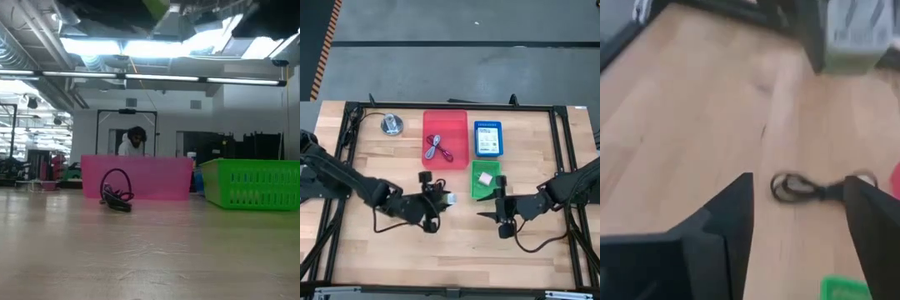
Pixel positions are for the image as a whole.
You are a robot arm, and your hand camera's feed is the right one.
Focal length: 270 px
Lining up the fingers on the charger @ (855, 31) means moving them three centimetres to the right and six centimetres up.
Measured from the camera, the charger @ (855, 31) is fourteen centimetres away.
